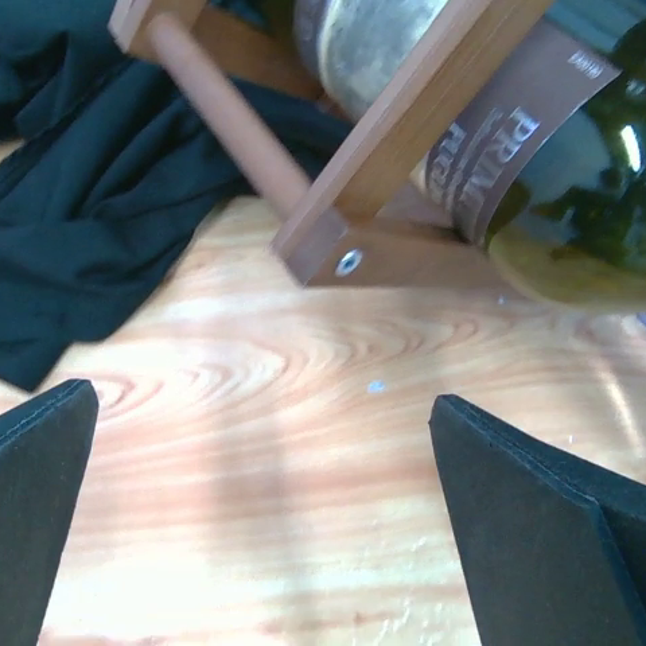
how far is the black cloth @ (70, 234) off the gripper centerline, left or right? Report lengths in centimetres. Tell me briefly. The left/right gap between the gripper fingers and the black cloth @ (70, 234) measures 10.5 cm left.
how far is the wine bottle @ (604, 171) off the gripper centerline, left or right? Report lengths in centimetres. Tell me briefly. The left/right gap between the gripper fingers and the wine bottle @ (604, 171) measures 7.7 cm right.
Would a 20 cm advance of the TCP along its approach vector fall short of the black cloth @ (70, 234)? Return a boolean. False
gripper pushed 5.8 cm where it points... still short of the wine bottle @ (604, 171)? Return a boolean. False
